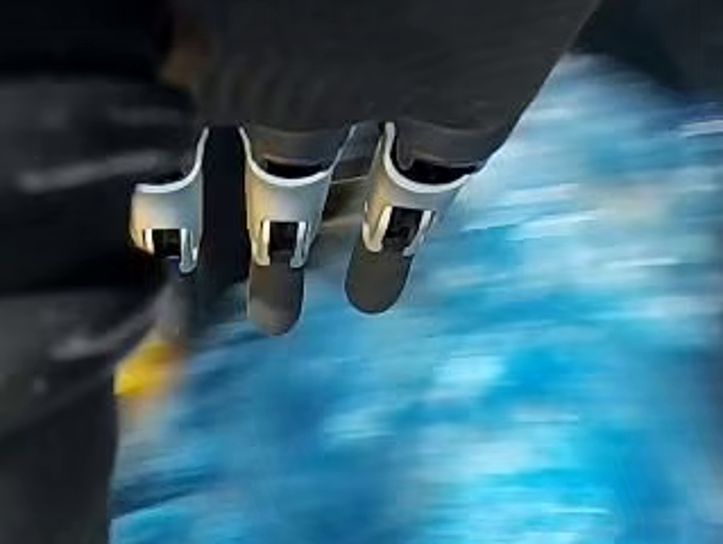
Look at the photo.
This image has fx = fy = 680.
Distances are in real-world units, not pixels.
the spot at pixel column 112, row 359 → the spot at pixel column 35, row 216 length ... 13 mm
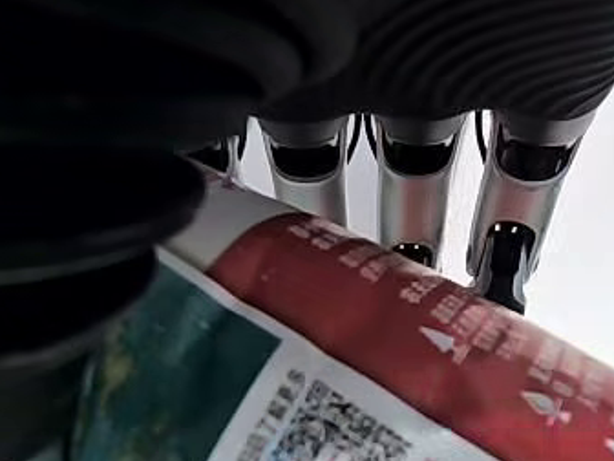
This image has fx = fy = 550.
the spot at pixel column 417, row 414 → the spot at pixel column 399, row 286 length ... 19 mm
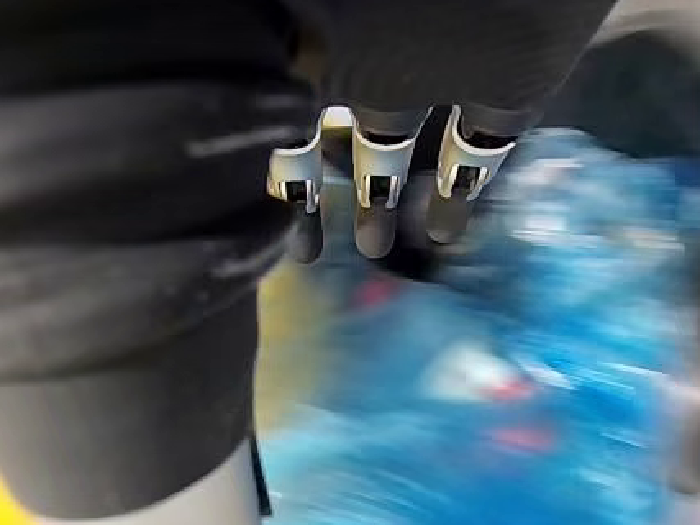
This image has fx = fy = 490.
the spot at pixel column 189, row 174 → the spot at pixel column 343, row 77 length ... 38 mm
